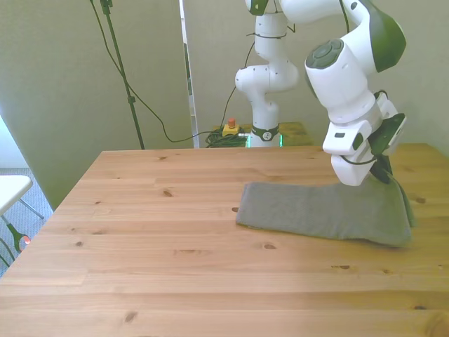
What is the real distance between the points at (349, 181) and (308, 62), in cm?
24.3
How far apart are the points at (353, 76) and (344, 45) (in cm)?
5.3
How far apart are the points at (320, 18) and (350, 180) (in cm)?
39.8
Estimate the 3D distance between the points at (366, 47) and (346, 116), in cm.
13.1
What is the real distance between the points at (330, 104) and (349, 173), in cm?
13.7
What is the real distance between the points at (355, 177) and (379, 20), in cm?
28.7
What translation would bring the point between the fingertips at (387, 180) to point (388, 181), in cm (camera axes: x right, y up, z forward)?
-0.9, -0.1, -1.8
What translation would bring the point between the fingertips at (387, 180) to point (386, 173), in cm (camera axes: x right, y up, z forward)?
-1.7, 1.8, -2.6
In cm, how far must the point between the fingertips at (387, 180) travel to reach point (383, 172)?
4.8
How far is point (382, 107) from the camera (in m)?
0.561
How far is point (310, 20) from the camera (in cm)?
66.9
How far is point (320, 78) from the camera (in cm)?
47.7
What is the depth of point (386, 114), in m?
0.574
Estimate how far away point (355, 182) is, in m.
0.546
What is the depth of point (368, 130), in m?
0.513
